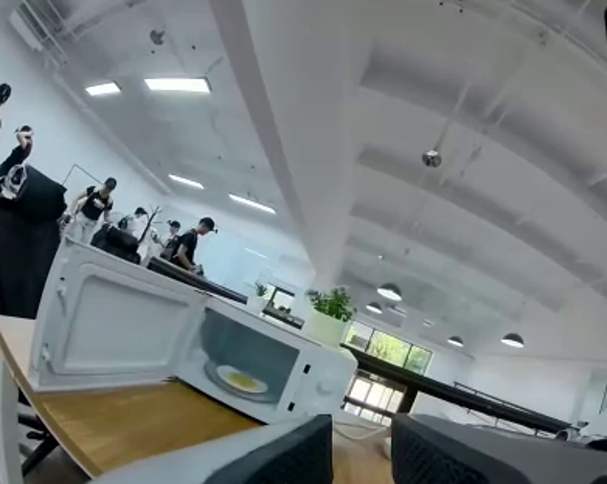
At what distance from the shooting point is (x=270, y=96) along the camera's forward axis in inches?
59.75

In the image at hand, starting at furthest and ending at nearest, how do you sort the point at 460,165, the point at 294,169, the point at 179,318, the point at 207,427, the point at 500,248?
the point at 500,248
the point at 460,165
the point at 294,169
the point at 179,318
the point at 207,427

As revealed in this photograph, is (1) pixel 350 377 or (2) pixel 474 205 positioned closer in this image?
(1) pixel 350 377

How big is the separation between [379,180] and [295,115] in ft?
7.373

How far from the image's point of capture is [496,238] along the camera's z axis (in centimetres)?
318.3

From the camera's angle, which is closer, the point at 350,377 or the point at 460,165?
the point at 350,377

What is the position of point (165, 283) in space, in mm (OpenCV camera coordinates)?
(-291, 73, 477)

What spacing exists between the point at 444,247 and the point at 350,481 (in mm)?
4537

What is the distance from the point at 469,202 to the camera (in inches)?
122.76

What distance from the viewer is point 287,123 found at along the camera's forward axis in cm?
183.3

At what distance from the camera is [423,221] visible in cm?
392.8

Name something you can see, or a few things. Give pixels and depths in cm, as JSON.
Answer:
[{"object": "plate", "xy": [238, 377], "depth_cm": 60.0}]

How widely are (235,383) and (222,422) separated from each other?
0.125m

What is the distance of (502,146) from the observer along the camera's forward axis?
2.116 m

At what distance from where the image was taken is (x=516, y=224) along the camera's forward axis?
2.844 m

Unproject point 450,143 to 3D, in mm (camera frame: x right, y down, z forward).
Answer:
(1719, -1318, 2551)

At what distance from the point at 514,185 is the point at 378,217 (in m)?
2.500

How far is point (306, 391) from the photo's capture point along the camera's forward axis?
46.4 centimetres
